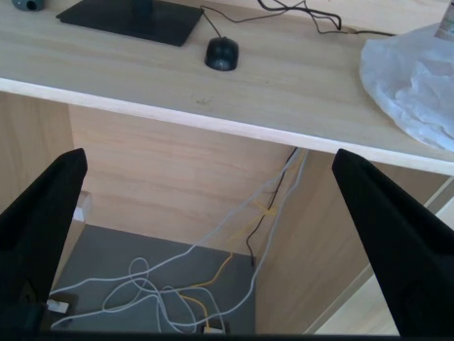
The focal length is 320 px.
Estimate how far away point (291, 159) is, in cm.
94.1
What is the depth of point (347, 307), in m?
0.627
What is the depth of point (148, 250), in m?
1.264
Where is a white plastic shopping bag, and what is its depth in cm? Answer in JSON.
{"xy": [430, 77], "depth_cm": 39.0}
